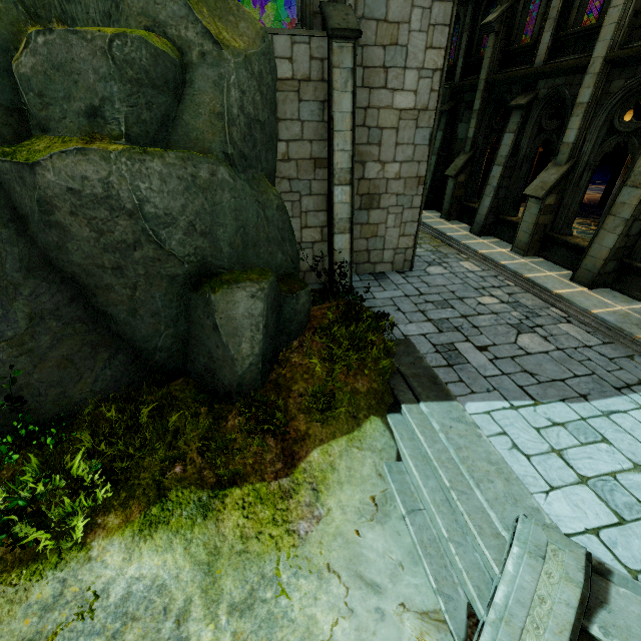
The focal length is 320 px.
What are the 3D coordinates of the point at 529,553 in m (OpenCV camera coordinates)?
(2.16, 2.41, 3.32)

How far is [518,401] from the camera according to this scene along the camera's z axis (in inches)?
225

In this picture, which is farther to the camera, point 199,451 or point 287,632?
point 199,451

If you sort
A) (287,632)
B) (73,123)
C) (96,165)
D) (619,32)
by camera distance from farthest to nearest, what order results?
1. (619,32)
2. (73,123)
3. (96,165)
4. (287,632)

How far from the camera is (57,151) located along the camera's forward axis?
156 inches

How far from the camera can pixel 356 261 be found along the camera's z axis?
34.1 ft

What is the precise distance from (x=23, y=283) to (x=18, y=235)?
66 cm

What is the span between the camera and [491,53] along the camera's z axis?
1230 cm

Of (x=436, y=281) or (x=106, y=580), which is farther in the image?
(x=436, y=281)

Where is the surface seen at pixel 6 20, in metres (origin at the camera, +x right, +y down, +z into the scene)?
(-4.24, -4.05, 4.33)

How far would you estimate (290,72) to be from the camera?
7.16 metres

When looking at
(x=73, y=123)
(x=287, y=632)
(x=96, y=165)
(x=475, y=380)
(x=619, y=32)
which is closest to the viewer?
(x=287, y=632)

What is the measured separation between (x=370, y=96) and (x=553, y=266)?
307 inches

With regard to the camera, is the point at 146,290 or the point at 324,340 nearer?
the point at 146,290

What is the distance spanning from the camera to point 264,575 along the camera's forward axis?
4.02 metres

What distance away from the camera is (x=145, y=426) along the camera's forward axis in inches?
198

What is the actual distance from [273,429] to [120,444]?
2.27 m

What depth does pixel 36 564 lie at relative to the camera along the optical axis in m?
3.60

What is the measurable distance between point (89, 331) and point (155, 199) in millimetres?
2377

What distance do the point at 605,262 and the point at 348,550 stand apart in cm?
958

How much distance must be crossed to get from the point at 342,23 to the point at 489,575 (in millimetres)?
9731

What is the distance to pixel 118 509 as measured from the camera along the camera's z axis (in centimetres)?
423

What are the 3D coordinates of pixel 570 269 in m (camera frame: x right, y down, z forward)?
(7.90, -1.60, 10.13)
